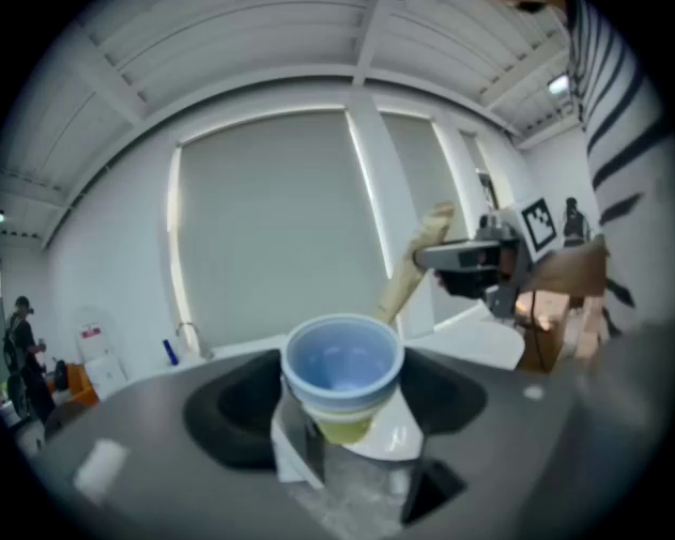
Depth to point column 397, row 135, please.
Around 1.183 meters.

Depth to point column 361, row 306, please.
Around 1.108 meters.

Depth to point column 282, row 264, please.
Around 1.032 meters.

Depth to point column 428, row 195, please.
Around 1.223 meters.

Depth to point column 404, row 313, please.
Around 1.053 meters.

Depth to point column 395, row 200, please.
Around 0.990 meters.

